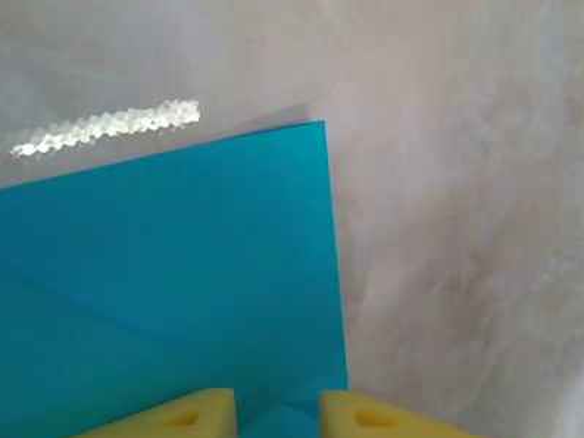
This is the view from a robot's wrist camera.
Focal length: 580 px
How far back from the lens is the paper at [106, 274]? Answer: about 77mm
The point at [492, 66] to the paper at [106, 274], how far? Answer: about 99mm
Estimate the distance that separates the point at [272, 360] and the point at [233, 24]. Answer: about 55mm
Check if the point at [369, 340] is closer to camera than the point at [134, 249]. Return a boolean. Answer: false
